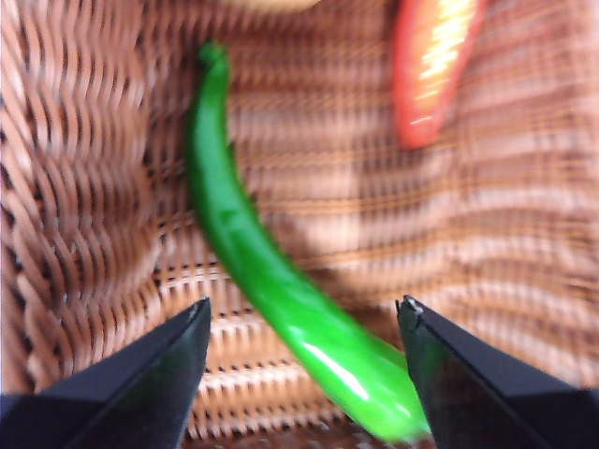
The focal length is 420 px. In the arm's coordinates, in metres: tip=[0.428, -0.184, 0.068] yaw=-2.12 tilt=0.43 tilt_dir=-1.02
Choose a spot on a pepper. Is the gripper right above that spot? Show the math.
Pepper: at (270, 282)
Spot straight below the gripper: (296, 301)
Offset right in the picture ~ -0.009 m
Offset up in the picture ~ 0.007 m
Picture right, in the arm's axes = (cos(yaw), sin(yaw)) = (cos(-2.12), sin(-2.12)) = (-0.522, -0.853)
Picture up, in the arm's axes = (-sin(yaw), cos(yaw)) = (0.853, -0.522)
Move = offset right * picture right + offset up * picture up = -0.009 * (-0.522, -0.853) + 0.007 * (0.853, -0.522) = (0.011, 0.004) m
Target = tip + move = (0.428, -0.184) + (0.011, 0.004) = (0.439, -0.180) m
Distance to move = sqrt(0.011**2 + 0.004**2) = 0.012 m
Lined up (within 0.02 m)? 0.012 < 0.02, so yes
